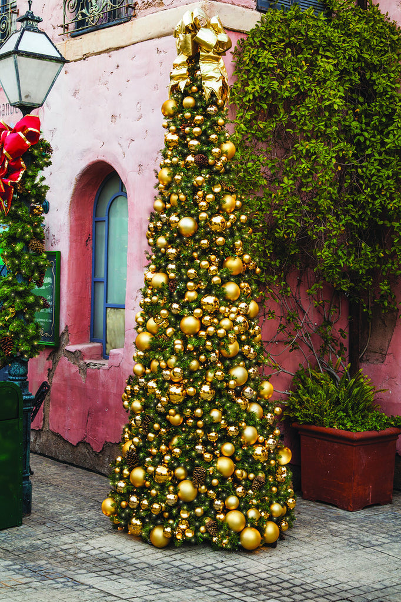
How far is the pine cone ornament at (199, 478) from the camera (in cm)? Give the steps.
Endpoints: (198, 467), (198, 488)
True span ≈ 15.1 cm
Apparent span = 488 - 467 = 21 px
Focal length ≈ 740 px
Distance = focal length × true span / apparent span = 740 × 15.1 / 21 = 532.1 cm
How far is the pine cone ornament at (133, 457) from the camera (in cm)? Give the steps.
Endpoints: (130, 445), (136, 466)
True span ≈ 15.9 cm
Apparent span = √((136 - 130)² + (466 - 445)²) = 22 px
Distance = focal length × true span / apparent span = 740 × 15.9 / 22 = 534.8 cm
